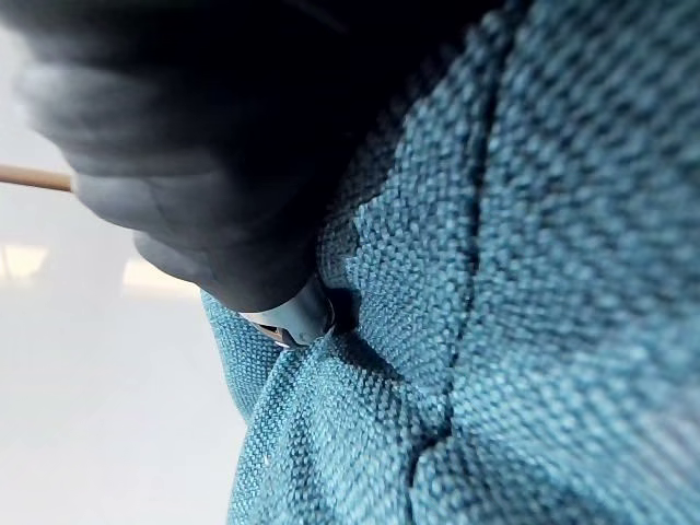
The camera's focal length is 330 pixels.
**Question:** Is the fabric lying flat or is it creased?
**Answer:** It is creased, with folds around the spot where the silver end touches it.

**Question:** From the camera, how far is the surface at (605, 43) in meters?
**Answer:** 0.027 m

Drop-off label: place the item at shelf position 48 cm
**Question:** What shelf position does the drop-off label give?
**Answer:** The label gives a shelf position of 48 cm.

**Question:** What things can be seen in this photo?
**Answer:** There is a large piece of blue-teal woven fabric, a dark object with a shiny silver end pressed against it, a thin brown strip and a pale surface behind.

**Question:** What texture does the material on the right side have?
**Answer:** It has a coarse, woven texture with visible threads.

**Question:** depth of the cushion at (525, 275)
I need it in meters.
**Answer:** 0.036 m

